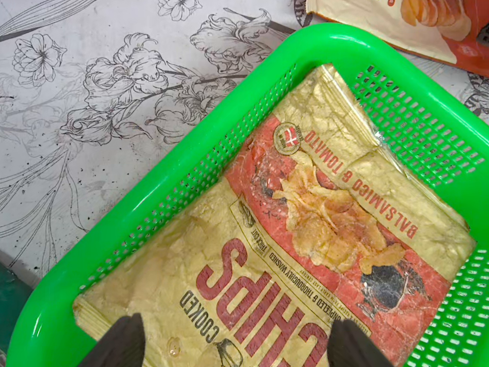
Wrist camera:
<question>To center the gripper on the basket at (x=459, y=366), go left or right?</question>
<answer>Right, I think.</answer>
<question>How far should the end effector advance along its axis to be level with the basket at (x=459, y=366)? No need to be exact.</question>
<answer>0.08 m from the fingertips.</answer>
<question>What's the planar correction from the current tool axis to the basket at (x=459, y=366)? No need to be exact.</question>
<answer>Move the gripper 0.16 m to the right and 0.14 m down.</answer>
